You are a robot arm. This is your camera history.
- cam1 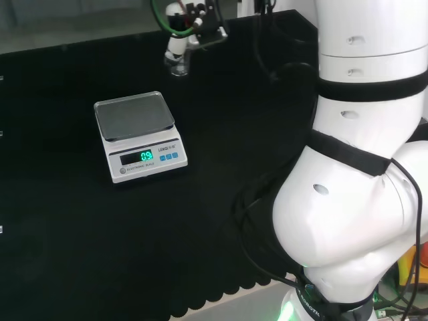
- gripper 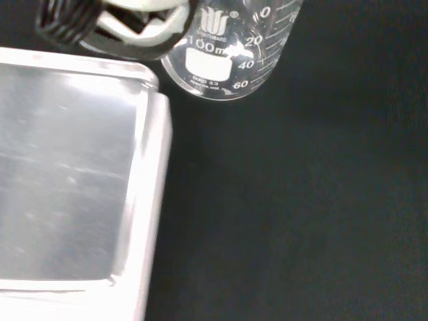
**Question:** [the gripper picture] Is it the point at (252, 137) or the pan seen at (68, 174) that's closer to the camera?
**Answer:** pan seen at (68, 174)

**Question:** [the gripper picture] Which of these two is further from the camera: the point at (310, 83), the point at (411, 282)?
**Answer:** point at (310, 83)

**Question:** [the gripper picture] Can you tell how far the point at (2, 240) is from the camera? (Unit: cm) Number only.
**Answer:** 24.6

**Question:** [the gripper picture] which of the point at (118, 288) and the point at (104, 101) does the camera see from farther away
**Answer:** point at (104, 101)

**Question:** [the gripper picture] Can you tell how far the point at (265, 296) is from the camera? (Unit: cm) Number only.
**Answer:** 30.1

